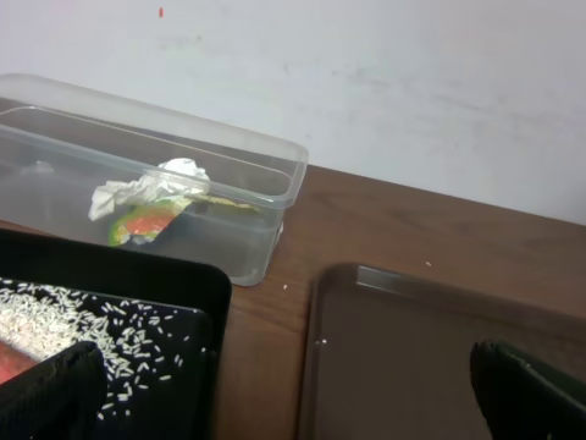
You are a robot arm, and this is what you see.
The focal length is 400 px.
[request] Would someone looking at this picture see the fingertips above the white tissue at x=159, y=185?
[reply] No
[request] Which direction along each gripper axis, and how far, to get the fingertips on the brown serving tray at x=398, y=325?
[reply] 10 cm right / 17 cm down / 21 cm forward
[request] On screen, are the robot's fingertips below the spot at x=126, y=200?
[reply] Yes
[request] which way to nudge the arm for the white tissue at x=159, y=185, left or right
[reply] Left
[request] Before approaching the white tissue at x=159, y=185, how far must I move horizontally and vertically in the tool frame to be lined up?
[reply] 10 cm left / 4 cm down
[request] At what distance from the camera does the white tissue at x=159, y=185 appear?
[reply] 31 cm
